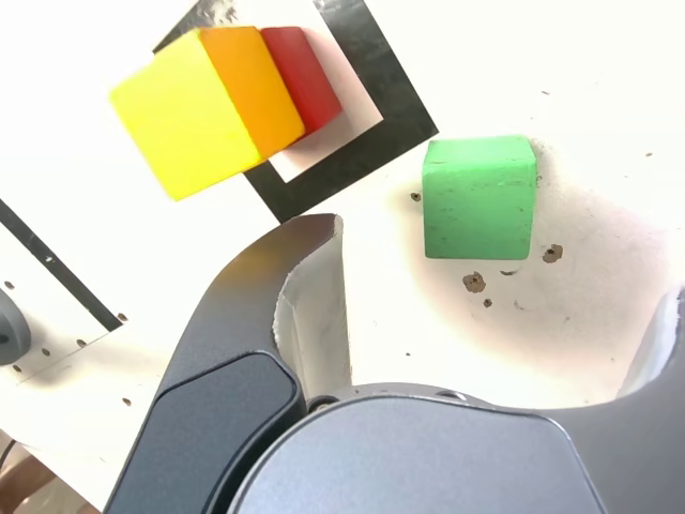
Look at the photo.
To reach the red cube at (x=313, y=95), the green cube at (x=478, y=181) would have to move horizontally in the image, toward the left.
direction to move the green cube at (x=478, y=181) to reach the yellow cube at (x=208, y=111), left or right: left
Vertical direction of the red cube at (x=313, y=95) from the green cube at (x=478, y=181) in the frame: up
